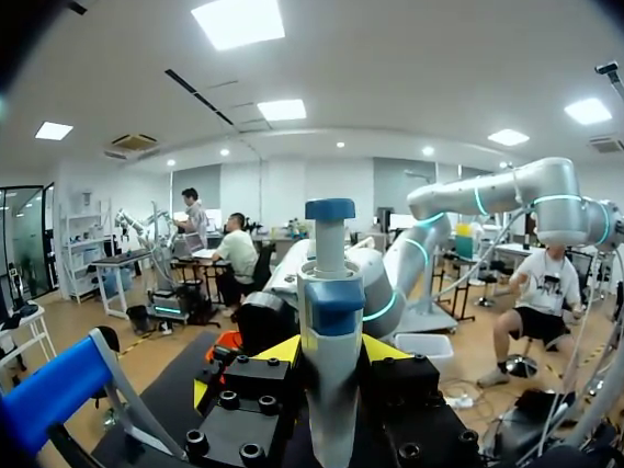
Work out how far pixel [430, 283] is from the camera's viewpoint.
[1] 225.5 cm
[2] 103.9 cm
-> 1
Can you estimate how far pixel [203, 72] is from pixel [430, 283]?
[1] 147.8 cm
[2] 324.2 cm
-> 2
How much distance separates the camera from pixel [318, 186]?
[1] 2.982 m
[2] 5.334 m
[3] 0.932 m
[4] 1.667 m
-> 2
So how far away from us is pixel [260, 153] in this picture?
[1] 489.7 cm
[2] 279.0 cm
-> 1
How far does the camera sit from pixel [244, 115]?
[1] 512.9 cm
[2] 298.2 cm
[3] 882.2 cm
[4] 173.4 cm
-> 2
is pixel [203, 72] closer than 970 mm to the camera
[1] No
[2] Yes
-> 1
